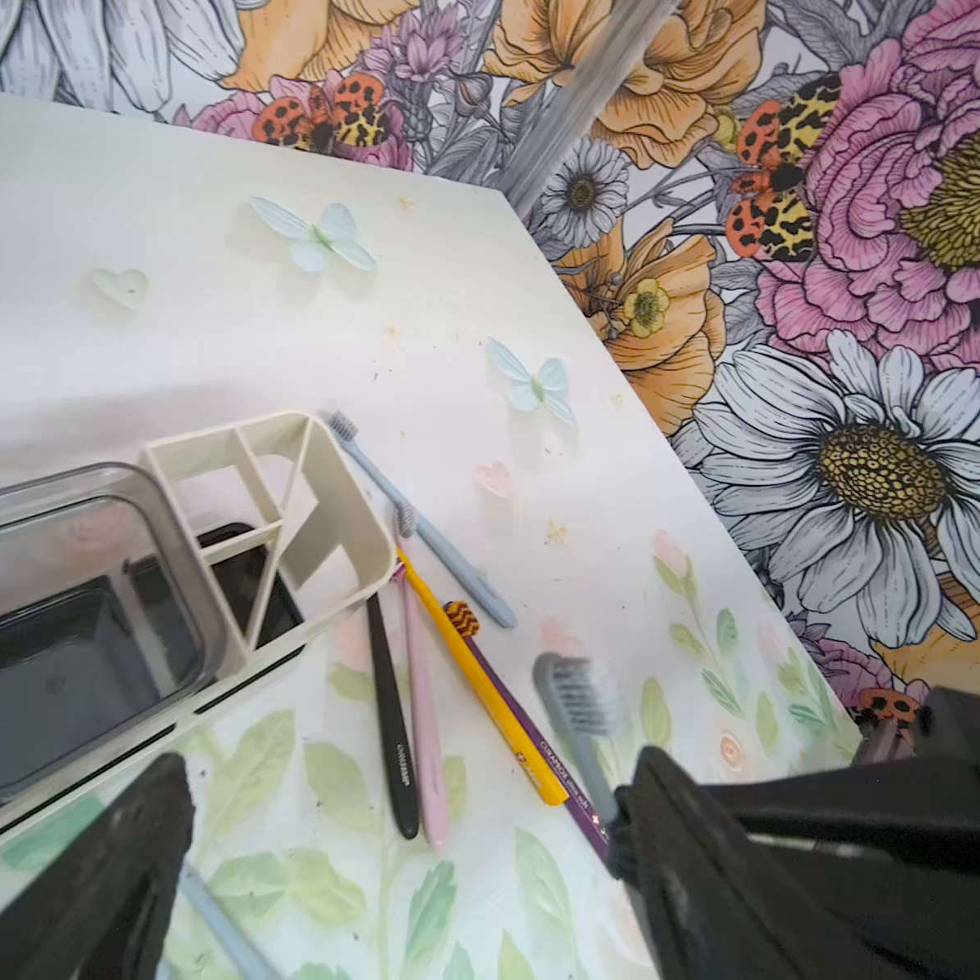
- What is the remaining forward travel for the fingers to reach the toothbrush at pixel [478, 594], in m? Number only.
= 0.237
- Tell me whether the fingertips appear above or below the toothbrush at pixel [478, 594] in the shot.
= Below
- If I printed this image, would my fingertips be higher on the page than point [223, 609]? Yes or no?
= No
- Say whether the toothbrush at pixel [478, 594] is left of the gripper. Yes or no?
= No
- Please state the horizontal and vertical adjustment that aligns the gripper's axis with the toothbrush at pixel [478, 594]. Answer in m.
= 0.042 right; 0.148 down
